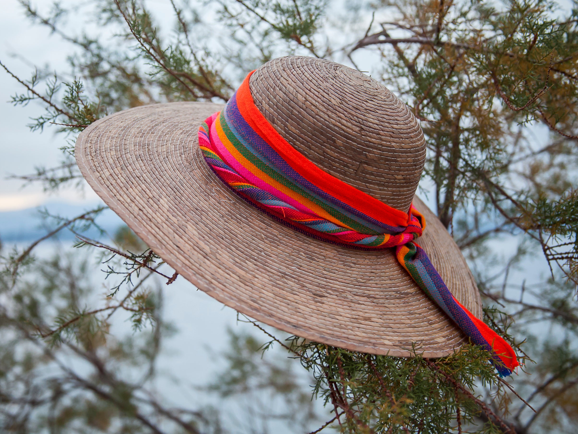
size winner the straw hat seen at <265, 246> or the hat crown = straw hat
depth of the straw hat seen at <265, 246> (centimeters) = 47.4
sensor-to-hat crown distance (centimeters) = 47.7
